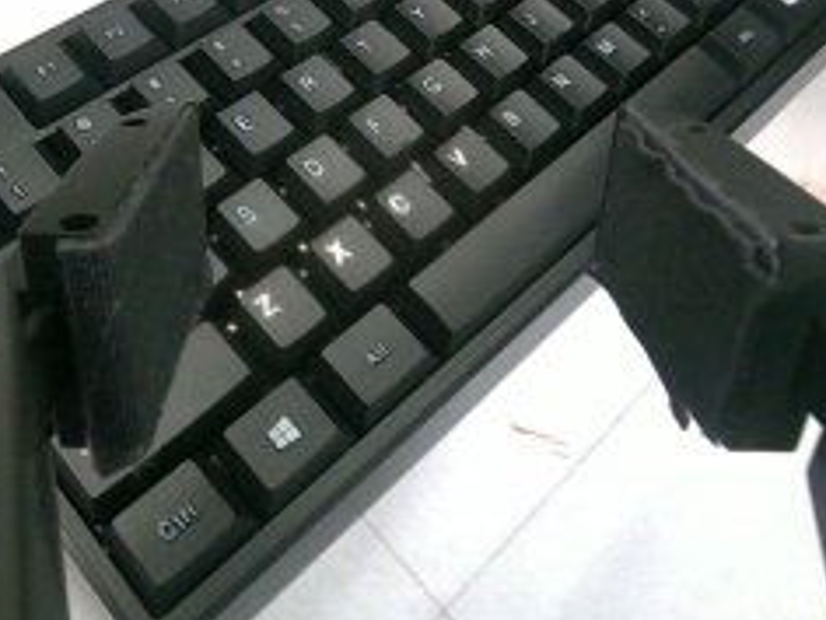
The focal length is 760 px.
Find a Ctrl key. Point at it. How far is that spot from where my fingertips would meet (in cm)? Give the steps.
Where the fingertips would meet: pixel (387, 198), depth ≈ 10.8 cm
Ctrl key: pixel (180, 530), depth ≈ 13.2 cm
Ahead = object depth − fingertip depth = 13.2 − 10.8 = 2.4 cm
Right of the fingertips ≈ -3.5 cm
Down from the fingertips ≈ 5.7 cm
Straight-line distance = √(ahead² + right² + down²) = √(2.4² + (-3.5)² + 5.7²) = 7.1 cm
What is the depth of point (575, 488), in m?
0.16
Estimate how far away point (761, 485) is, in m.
0.16
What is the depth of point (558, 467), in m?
0.16
